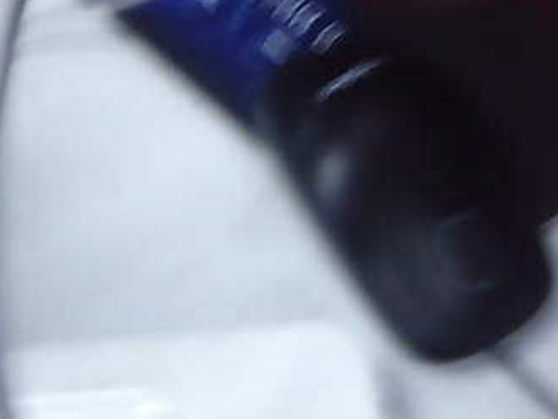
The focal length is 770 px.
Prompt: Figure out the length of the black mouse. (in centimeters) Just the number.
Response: 9.9

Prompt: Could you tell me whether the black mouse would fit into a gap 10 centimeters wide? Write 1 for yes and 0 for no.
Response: 1

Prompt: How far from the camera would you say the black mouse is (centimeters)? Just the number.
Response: 22.2

